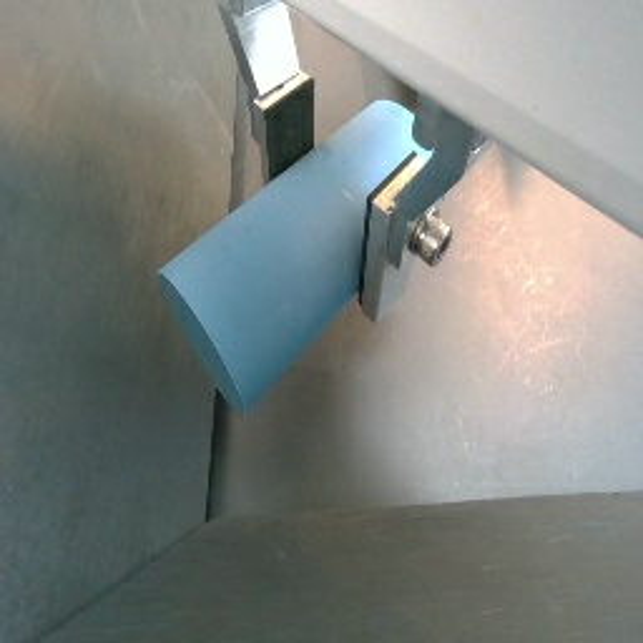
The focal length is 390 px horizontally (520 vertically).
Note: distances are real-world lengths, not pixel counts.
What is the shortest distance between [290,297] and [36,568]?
9.0cm

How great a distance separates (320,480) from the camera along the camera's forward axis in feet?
0.532

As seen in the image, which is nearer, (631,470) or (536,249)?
(631,470)

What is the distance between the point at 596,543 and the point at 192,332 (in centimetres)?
14.2

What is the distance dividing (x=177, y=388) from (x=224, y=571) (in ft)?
0.191

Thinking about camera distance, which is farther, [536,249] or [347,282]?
[536,249]

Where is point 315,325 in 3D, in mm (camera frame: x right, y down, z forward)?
(0, 1, 133)

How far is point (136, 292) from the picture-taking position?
0.514 feet

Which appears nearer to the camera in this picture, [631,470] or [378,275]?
[378,275]

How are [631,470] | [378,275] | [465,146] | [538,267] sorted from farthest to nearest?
[538,267] → [631,470] → [378,275] → [465,146]

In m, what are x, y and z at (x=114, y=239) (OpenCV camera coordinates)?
(-0.081, -0.025, 0.157)

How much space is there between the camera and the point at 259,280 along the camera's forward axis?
0.395 ft

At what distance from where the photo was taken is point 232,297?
0.383ft

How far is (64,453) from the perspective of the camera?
0.119 m

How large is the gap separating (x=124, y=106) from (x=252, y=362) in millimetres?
130

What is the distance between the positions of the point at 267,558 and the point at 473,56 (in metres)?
0.118

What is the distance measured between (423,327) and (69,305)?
0.500ft

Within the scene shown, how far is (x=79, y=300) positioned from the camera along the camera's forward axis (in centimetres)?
13.8

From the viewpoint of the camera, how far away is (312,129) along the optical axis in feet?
0.505

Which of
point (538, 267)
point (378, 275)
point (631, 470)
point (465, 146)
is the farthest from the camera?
point (538, 267)

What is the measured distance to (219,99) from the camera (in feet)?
0.809

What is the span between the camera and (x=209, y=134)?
0.227 m

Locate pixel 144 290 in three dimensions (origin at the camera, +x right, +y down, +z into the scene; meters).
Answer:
(-0.069, -0.010, 0.159)
